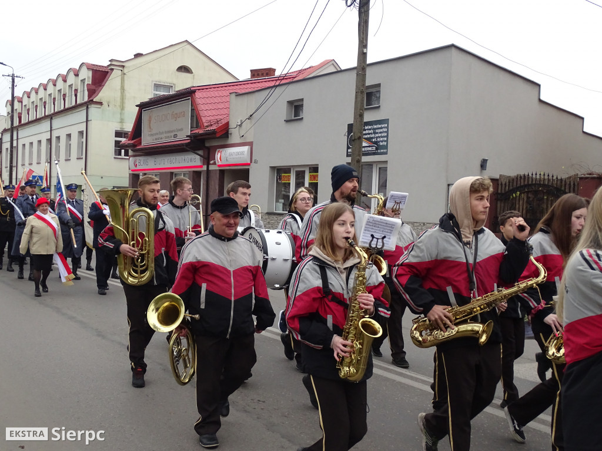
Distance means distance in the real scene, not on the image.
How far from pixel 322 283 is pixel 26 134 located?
4740cm

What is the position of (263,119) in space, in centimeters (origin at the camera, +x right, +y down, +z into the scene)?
(-134, -376, 2023)

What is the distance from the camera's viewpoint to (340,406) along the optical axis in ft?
10.7

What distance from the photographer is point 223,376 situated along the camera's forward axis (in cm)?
443

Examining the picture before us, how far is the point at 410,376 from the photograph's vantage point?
238 inches

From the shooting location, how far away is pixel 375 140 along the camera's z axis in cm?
1589

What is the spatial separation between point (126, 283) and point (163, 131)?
2163cm

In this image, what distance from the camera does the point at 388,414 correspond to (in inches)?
196

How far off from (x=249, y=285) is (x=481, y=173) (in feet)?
39.4

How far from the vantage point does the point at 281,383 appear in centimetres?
581

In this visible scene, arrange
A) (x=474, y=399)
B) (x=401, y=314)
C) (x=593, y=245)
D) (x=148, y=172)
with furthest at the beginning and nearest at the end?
(x=148, y=172), (x=401, y=314), (x=474, y=399), (x=593, y=245)

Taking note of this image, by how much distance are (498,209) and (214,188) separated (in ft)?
40.5

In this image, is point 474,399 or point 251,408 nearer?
point 474,399

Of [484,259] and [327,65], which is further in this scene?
[327,65]

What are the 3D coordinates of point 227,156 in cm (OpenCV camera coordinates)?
(-282, -266, 2197)

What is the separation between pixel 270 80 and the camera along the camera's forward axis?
74.3ft

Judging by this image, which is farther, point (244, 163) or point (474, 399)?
point (244, 163)

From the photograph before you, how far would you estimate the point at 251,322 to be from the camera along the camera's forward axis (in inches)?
170

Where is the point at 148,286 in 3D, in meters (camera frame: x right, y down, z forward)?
(-1.51, 0.61, 5.66)

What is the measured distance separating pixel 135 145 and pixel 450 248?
26.8 m

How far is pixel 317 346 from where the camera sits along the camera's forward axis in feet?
10.7

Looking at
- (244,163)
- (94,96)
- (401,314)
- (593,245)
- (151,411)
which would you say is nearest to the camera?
(593,245)

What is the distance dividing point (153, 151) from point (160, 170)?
3.84 ft
